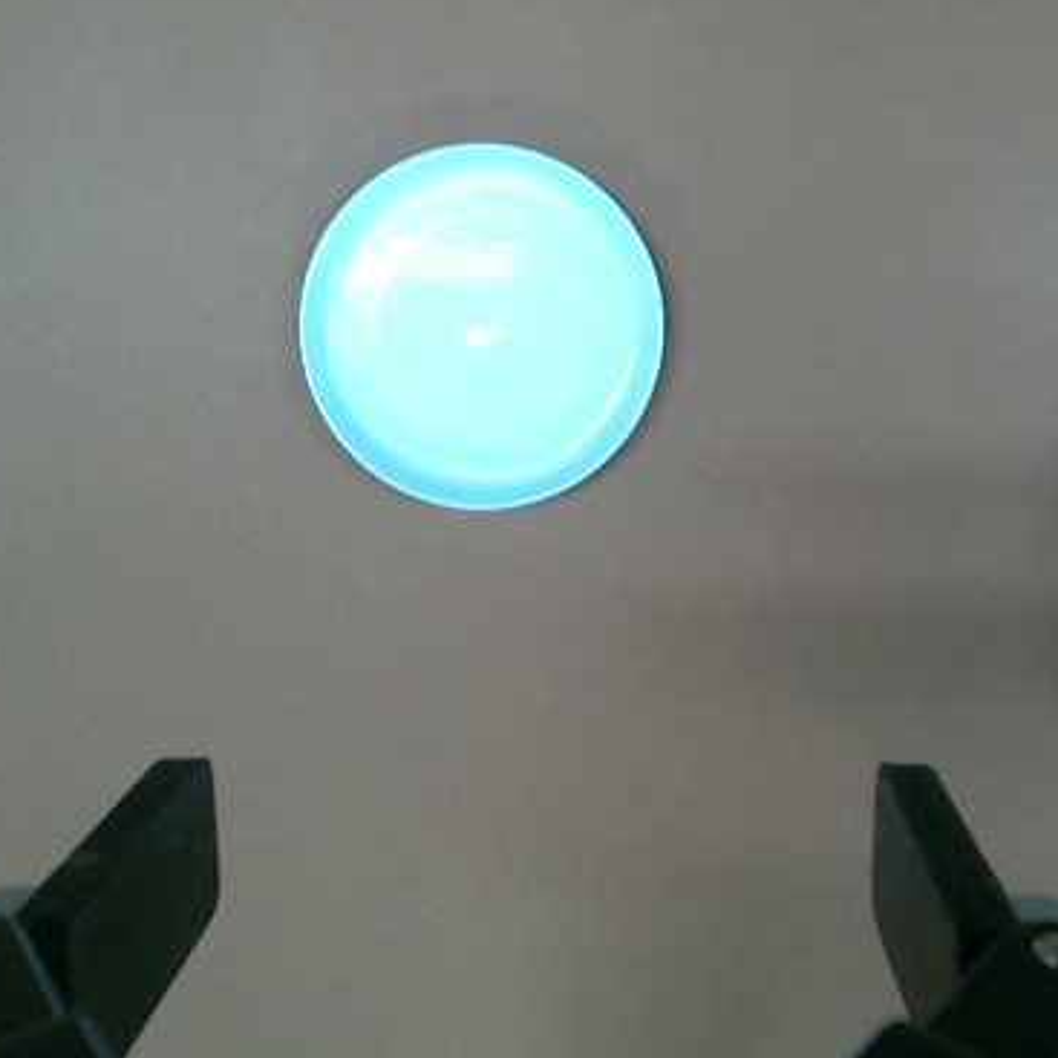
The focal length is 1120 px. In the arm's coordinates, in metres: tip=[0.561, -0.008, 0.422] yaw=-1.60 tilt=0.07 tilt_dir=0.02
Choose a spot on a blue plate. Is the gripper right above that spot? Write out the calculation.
Blue plate: pixel (479, 318)
Spot straight below the gripper: (600, 504)
Error right in the image: about -0.060 m
Error up in the image: about 0.099 m
Image right, in the arm's axes = (cos(yaw), sin(yaw)) = (cos(-1.60), sin(-1.60)) = (-0.029, -1.000)
Image up, in the arm's axes = (-sin(yaw), cos(yaw)) = (1.000, -0.029)
Move = error right * image right + error up * image up = -0.060 * (-0.029, -1.000) + 0.099 * (1.000, -0.029) = (0.101, 0.057) m
Target = tip + move = (0.561, -0.008) + (0.101, 0.057) = (0.662, 0.049) m
Distance to move = sqrt(0.101^2 + 0.057^2) = 0.116 m
Lined up (within 0.02 m)? 0.116 >= 0.02, so no
